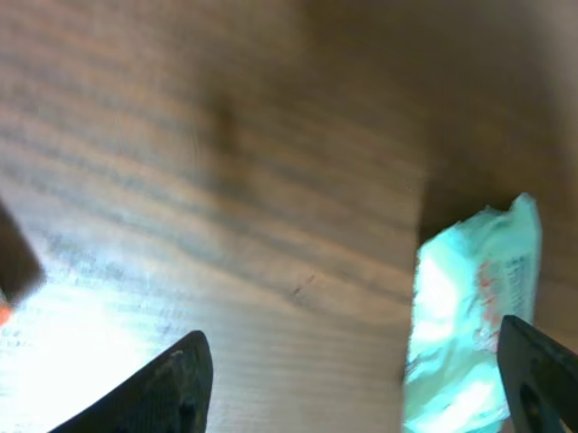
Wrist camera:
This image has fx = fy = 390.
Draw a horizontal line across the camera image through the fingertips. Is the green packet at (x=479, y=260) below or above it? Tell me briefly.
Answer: In the camera image, the green packet at (x=479, y=260) is above the fingertips.
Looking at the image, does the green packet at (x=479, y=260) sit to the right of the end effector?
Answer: yep
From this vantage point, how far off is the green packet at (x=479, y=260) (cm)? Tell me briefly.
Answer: 17.8 centimetres or so.
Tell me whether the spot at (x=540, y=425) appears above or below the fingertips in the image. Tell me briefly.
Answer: In the image, the spot at (x=540, y=425) is below the fingertips.
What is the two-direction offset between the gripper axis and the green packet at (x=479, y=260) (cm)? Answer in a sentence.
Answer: Shift 6.2 centimetres to the right and 2.2 centimetres down.
